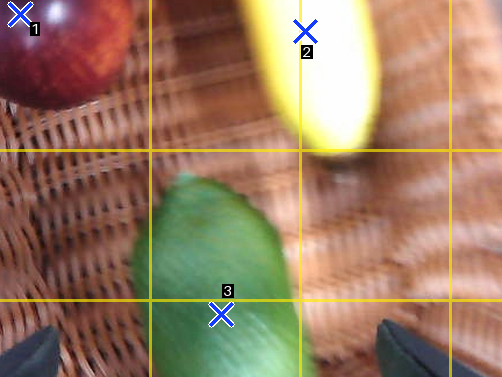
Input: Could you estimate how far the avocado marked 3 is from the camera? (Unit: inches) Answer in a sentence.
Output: The depth is 5.8 inches.
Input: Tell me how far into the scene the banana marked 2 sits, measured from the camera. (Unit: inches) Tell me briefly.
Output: Estimated at 6.6 inches.
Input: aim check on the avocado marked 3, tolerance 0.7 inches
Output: yes
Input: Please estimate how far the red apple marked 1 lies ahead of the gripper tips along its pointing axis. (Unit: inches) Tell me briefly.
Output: 2.0 inches along the approach axis.
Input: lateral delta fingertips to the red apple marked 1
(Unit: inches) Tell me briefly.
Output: Probably 2.2 inches to the left.
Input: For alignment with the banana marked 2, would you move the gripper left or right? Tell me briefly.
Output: Right, that's it.
